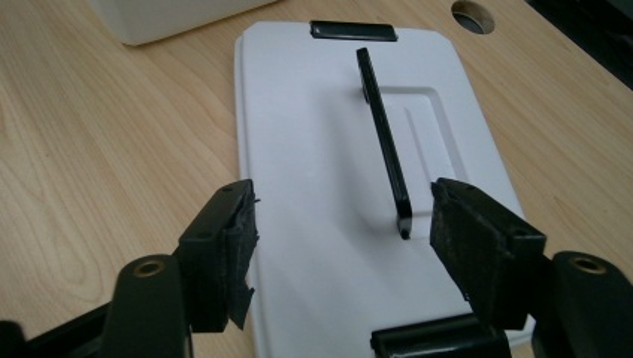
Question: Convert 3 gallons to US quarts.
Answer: Three gallons is equal to 12 US quarts.

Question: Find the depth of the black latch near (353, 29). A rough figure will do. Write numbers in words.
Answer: twenty-five centimetres

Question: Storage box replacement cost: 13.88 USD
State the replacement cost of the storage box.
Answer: 13.88 USD

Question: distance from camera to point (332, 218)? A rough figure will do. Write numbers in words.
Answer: eighteen centimetres

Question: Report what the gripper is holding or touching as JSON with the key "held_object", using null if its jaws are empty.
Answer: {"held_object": null}

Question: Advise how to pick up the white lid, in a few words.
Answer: Grip the black handle and lift.

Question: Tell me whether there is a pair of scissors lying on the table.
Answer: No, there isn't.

